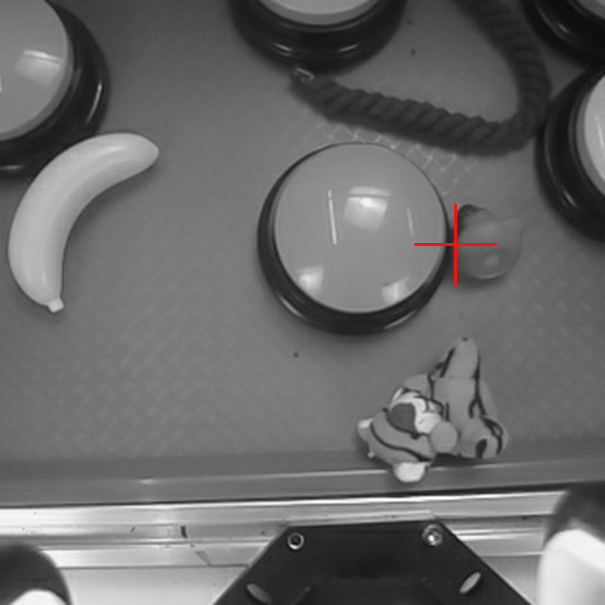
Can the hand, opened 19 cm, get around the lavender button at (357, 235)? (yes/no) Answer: Yes.
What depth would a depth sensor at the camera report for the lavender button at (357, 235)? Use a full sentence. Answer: From where the picture was taken, the lavender button at (357, 235) is about 25.0 cm away.
